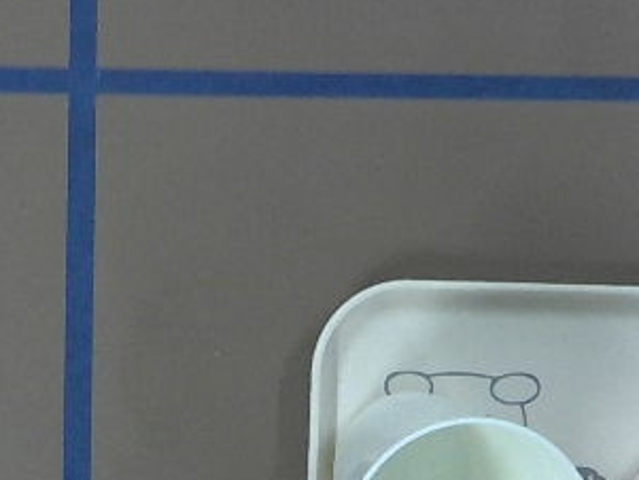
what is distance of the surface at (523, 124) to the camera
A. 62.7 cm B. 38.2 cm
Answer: B
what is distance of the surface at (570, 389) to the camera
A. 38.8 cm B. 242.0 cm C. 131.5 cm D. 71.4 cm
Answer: A
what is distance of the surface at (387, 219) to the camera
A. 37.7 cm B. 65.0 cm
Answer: A
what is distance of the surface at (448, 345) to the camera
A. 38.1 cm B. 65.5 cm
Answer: A
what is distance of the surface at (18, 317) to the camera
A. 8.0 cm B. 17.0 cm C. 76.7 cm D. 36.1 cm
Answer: D
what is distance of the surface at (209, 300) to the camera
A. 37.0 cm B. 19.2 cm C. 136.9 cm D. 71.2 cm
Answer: A
